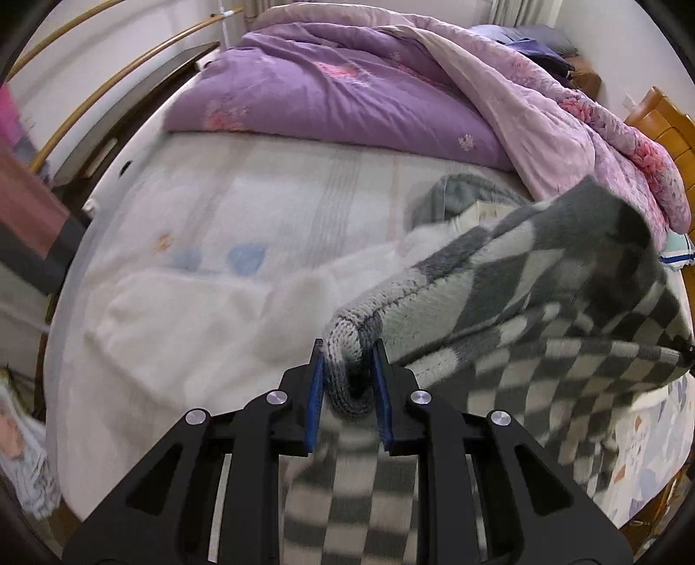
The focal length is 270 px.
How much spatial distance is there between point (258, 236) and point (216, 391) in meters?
0.220

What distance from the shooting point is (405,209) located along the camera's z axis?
1.294ft

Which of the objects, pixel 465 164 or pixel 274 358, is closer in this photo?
pixel 274 358

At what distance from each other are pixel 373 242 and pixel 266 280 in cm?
15.3

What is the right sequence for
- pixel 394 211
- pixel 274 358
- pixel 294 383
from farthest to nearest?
pixel 394 211
pixel 274 358
pixel 294 383

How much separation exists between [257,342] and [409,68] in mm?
648

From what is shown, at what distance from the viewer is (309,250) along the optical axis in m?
0.359

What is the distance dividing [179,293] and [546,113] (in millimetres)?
765

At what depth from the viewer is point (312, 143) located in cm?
45.7

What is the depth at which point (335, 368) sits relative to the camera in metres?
0.106

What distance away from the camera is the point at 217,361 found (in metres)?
0.266

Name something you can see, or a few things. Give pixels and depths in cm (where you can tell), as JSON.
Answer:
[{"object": "grey garment", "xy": [460, 191], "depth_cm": 37.7}, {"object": "bed", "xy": [260, 195], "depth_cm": 40.0}, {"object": "wooden headboard", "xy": [664, 126]}]

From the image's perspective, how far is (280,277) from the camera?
1.106ft

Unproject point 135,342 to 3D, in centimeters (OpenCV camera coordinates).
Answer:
(-27.5, 8.2, 25.8)

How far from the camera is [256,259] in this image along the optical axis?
0.349 m

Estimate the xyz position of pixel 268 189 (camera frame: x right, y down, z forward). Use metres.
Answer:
(-0.129, -0.146, 0.405)

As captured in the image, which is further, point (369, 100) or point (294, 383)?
point (369, 100)

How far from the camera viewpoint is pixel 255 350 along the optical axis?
0.886ft
